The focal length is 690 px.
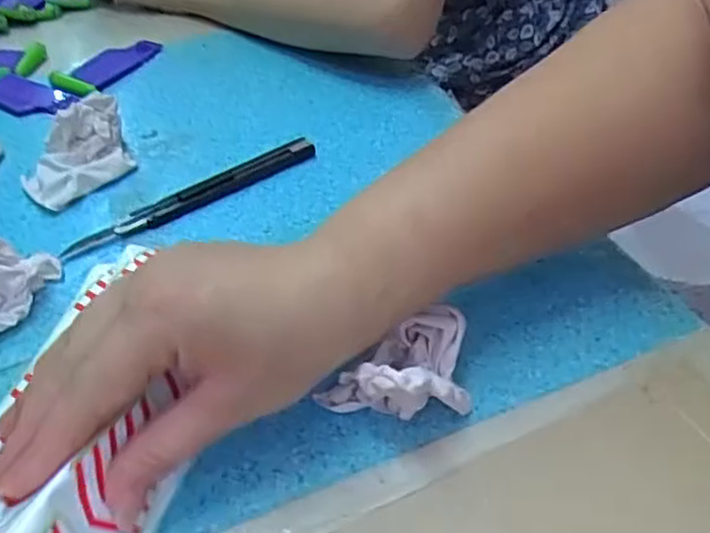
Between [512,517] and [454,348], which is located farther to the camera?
[454,348]

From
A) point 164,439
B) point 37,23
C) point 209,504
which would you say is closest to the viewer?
point 164,439

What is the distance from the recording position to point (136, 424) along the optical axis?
25.8 cm

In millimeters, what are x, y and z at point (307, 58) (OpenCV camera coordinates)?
(-37, -164, 542)

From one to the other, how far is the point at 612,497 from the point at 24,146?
416 mm

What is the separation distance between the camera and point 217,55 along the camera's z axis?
56.9cm

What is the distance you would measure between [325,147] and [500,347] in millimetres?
195

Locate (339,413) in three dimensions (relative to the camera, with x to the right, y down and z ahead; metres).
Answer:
(-0.007, 0.063, 0.296)

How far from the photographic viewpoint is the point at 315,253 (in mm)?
278

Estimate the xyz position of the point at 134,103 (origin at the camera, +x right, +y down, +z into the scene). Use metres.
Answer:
(-0.161, -0.119, 0.501)

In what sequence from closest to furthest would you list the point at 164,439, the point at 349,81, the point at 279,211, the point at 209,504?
the point at 164,439 → the point at 209,504 → the point at 279,211 → the point at 349,81

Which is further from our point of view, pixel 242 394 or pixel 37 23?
pixel 37 23

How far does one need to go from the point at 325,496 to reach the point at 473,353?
3.84 inches

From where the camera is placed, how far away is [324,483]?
277 millimetres

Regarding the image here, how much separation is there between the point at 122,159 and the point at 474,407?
0.912 feet

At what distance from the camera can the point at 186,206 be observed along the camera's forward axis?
1.336 feet

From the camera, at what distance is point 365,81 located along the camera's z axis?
0.519 metres

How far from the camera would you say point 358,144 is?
17.92 inches

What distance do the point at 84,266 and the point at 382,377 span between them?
0.198 m

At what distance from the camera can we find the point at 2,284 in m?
0.340

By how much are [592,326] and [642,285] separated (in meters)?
0.041

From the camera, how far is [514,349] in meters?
0.324
